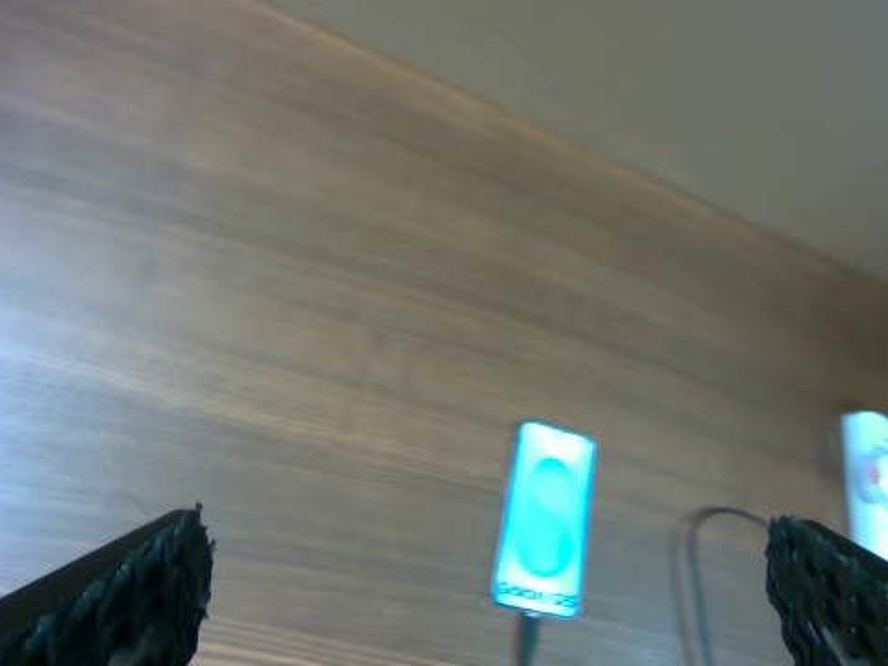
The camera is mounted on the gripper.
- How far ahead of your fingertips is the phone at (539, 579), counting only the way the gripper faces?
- 26.2 cm
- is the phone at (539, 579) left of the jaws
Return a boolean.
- False
